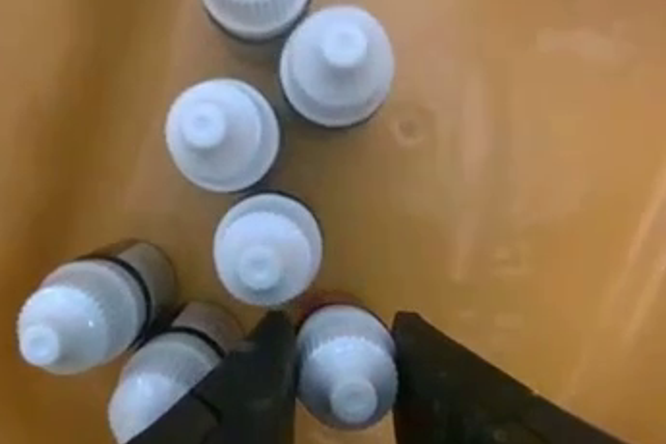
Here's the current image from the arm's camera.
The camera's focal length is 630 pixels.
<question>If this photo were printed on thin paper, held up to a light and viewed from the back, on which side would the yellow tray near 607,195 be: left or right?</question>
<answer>Left.</answer>
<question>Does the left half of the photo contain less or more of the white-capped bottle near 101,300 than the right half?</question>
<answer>More.</answer>
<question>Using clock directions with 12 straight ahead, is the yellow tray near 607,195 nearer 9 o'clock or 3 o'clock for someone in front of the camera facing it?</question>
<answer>9 o'clock.</answer>
